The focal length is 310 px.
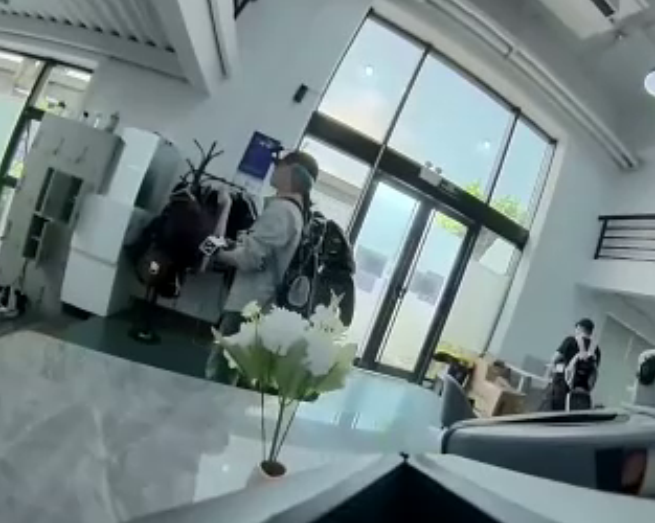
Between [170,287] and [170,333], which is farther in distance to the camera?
[170,333]

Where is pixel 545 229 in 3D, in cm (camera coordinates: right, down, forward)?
(322.4, -56.8, 404.1)

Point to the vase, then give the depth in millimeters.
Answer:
(273, 467), 309 millimeters

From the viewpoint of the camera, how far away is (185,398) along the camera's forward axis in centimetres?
61.9

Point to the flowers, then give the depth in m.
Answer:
(285,350), 0.300 m

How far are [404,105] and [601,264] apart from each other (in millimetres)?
3980

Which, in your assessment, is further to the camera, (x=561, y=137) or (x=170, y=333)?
(x=561, y=137)

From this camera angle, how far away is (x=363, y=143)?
3.863 metres

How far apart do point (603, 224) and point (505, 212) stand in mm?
2032

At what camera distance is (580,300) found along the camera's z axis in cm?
415.5

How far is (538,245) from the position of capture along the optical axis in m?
4.031

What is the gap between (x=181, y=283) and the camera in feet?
9.260

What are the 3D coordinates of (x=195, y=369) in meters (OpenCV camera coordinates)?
(-1.117, 0.862, 2.525)

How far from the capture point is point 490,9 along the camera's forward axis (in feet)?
11.196

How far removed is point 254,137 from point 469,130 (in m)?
2.937

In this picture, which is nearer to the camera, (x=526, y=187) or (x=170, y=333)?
(x=170, y=333)

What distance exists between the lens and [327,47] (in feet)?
11.591

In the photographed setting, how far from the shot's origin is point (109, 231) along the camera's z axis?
271.7cm

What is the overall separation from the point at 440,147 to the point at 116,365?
4.342 meters
